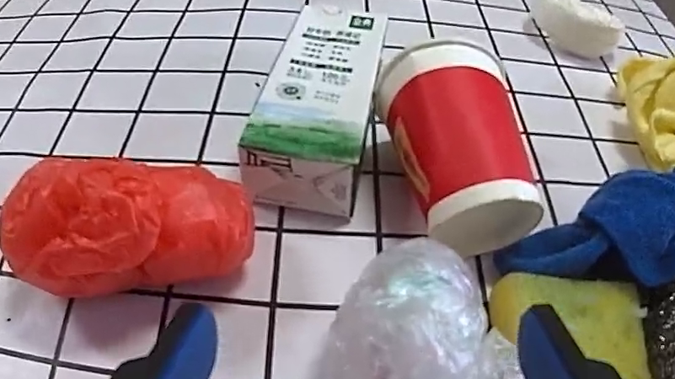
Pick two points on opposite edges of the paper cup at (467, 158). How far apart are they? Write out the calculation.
Actual span ≈ 9.5 cm
Edges: (420, 44), (503, 245)
Span in the image = √((503 − 420)² + (245 − 44)²) = 217 px
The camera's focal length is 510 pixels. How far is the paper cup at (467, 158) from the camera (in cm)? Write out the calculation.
Depth = focal length × actual span / span in the image = 510 × 9.5 / 217 = 22.3 cm
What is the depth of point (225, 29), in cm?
33.3
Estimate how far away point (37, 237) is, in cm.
15.0
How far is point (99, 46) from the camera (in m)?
0.312
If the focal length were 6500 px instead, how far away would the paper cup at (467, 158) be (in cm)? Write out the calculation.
Depth = focal length × actual span / span in the image = 6500 × 9.5 / 217 = 284.6 cm
